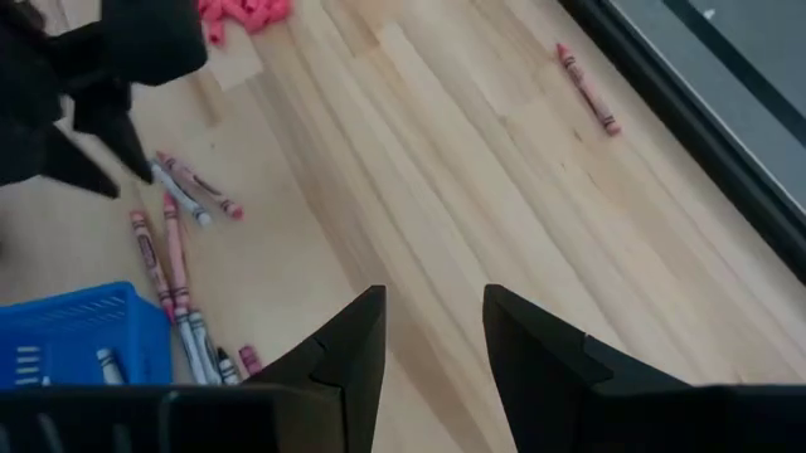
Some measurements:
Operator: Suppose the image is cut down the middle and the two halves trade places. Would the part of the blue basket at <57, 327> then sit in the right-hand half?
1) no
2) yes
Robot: 2
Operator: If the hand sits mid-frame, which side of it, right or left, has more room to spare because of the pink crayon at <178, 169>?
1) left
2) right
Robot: 2
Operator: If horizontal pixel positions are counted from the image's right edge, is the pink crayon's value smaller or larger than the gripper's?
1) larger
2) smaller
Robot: 1
